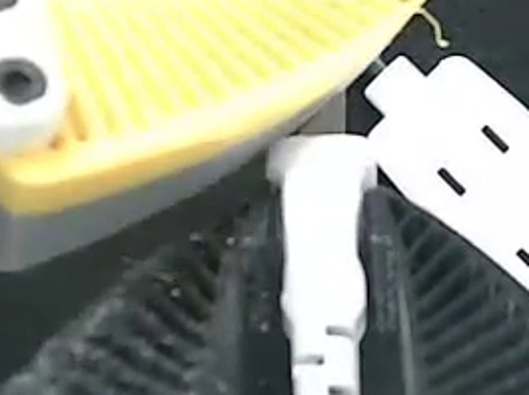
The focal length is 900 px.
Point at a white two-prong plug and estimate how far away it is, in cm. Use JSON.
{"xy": [322, 308], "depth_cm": 11.5}
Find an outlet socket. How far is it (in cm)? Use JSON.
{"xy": [498, 176], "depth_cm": 17.5}
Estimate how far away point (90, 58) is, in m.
0.092
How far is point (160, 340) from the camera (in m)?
0.096
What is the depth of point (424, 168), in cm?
17.6
